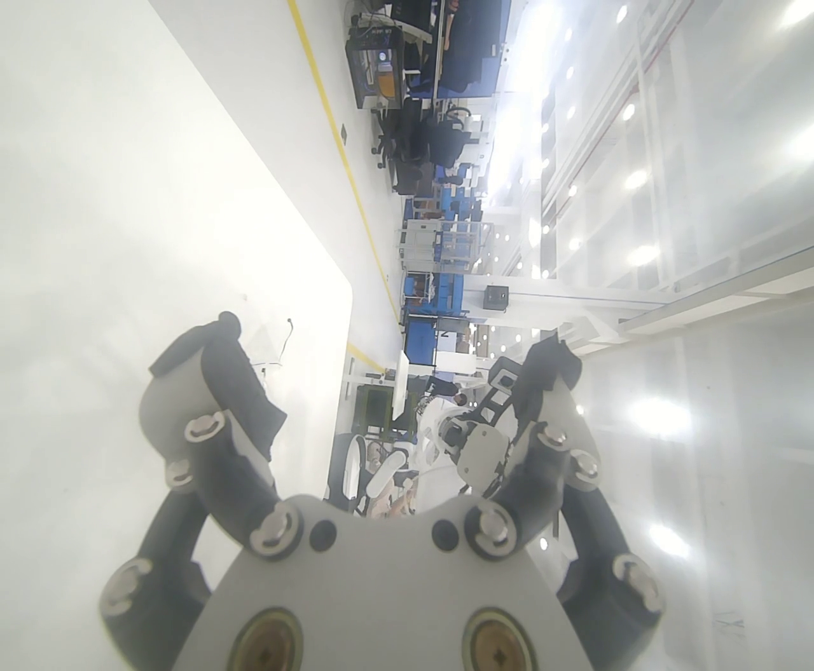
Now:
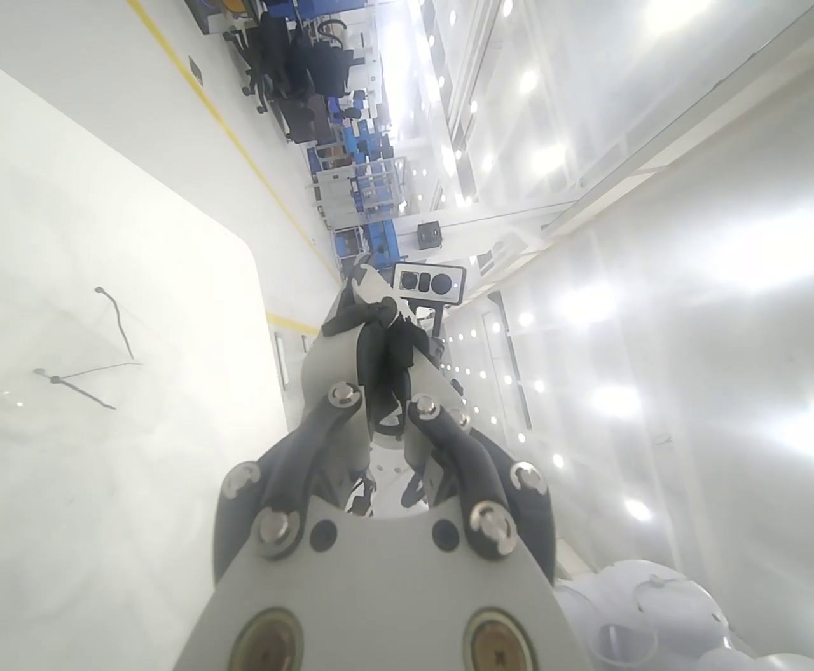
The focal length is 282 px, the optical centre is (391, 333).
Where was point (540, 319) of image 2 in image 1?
[598, 414]
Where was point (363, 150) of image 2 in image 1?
[454, 209]
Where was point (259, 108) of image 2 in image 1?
[380, 164]
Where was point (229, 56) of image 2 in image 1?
[370, 124]
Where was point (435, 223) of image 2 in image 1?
[505, 288]
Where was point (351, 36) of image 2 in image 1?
[473, 122]
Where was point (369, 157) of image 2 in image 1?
[458, 216]
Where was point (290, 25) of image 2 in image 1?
[424, 105]
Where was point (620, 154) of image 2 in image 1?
[728, 269]
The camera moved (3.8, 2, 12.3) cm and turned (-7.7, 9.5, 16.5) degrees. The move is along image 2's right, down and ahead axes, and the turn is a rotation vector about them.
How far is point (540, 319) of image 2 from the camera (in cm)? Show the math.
Same point in image 1: (598, 414)
Lens distortion: small
Without the rotation = (598, 414) rotated by (7.7, -9.5, -16.5) degrees = (539, 320)
Disparity in x = 539 - 540 = -1 px, too small to triangulate
Depth ≈ 538.9 cm
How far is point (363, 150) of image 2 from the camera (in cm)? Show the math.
Same point in image 1: (454, 209)
Lens distortion: small
Without the rotation = (454, 209) rotated by (7.7, -9.5, -16.5) degrees = (364, 156)
Disparity in y = 156 - 150 = 6 px, too small to triangulate
Depth ≈ 557.3 cm
